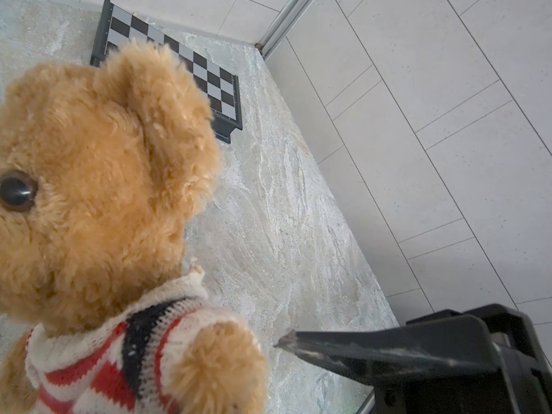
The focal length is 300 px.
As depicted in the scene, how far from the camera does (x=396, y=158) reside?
2.309 feet

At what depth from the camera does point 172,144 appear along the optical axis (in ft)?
0.371

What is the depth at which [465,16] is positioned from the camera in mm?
614

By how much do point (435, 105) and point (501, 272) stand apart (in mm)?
307

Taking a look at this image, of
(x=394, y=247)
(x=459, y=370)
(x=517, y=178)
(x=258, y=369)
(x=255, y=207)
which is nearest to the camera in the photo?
(x=258, y=369)

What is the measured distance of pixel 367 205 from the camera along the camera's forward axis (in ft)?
2.465

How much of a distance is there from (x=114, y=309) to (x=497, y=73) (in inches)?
27.02

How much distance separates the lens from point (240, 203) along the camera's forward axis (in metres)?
0.496

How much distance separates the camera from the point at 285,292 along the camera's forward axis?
0.484 m

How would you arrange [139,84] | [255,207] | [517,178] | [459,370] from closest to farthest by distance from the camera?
[139,84], [459,370], [255,207], [517,178]

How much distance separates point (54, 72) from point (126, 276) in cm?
8.1

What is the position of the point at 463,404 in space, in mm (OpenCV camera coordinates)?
(76, 78, 140)

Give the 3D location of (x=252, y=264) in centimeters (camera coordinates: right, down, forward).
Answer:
(-4.0, 8.5, 45.9)

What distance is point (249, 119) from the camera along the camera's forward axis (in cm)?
62.0

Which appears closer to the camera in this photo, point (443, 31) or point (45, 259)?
point (45, 259)

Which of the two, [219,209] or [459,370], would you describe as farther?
[219,209]

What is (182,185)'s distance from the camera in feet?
0.389

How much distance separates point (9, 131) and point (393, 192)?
0.709m

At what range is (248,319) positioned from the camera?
407 millimetres

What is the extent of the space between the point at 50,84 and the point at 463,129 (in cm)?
67.8

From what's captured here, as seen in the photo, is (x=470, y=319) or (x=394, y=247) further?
(x=394, y=247)

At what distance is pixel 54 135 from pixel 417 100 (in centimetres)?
68.5

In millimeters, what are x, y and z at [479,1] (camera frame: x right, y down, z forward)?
(316, -309, 602)
